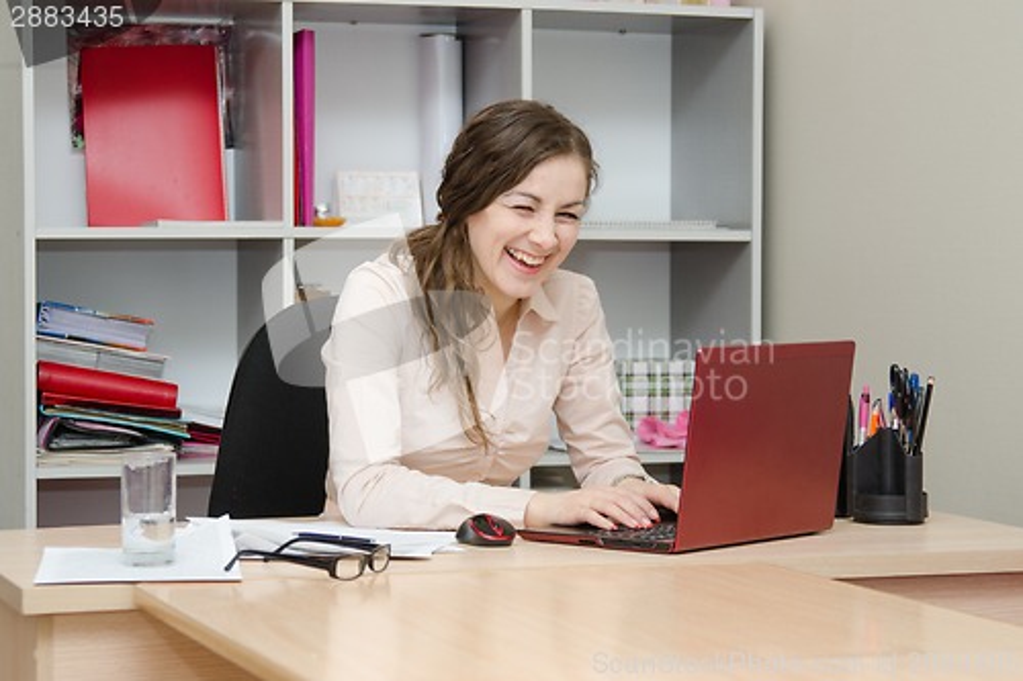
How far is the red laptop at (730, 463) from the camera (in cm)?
250.5
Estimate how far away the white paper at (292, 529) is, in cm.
247.2
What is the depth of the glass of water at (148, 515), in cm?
232.6
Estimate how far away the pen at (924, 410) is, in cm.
267.5
